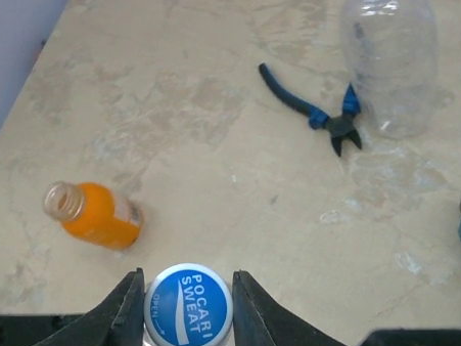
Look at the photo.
Operator: If the arm picks up the blue cap at (189,300) and sets it down on the small orange bottle at (99,217), is its sideways motion in the image leftward?
Robot: yes
Operator: When the small orange bottle at (99,217) and the blue cap at (189,300) are slid together sideways, which edge of the blue cap at (189,300) makes contact, right or left?
Robot: left
Operator: In the OpenGL convention, where the camera looks down the negative z axis, which object has a z value nearer to zero, the blue cap at (189,300) or the small orange bottle at (99,217)?
Robot: the blue cap
